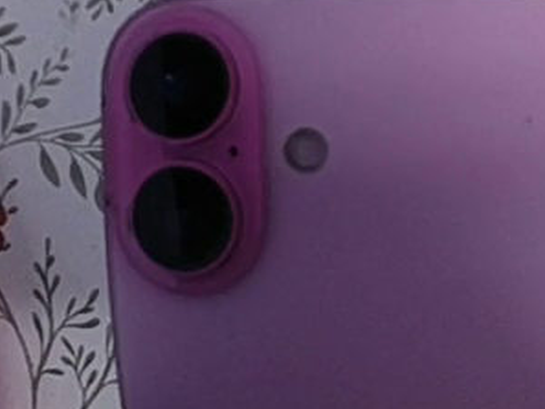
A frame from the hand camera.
Say the depth of point x=428, y=77. Report lengths in centimetres. -> That's 7.6 cm.
Which is at a greater distance from the camera, point x=358, y=373 or point x=19, y=61? -> That's point x=19, y=61.
Compute the depth of point x=444, y=307 in camera coordinates. Report lengths in centimetres. -> 7.7 cm from the camera.
